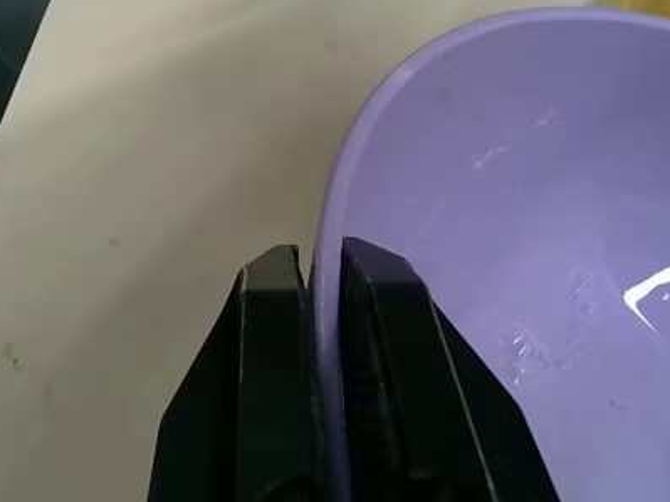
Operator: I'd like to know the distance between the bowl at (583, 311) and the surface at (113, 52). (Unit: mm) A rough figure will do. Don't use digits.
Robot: Two hundred eighteen millimetres
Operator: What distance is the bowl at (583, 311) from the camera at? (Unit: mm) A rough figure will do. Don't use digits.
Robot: One hundred forty-nine millimetres
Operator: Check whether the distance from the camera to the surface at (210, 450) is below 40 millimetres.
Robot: Nope
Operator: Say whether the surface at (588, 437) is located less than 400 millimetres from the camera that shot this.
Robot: Yep
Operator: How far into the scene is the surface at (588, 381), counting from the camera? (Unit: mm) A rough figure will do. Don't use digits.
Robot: One hundred forty-six millimetres
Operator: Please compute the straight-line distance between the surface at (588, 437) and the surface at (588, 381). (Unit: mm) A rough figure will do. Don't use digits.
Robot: Eleven millimetres
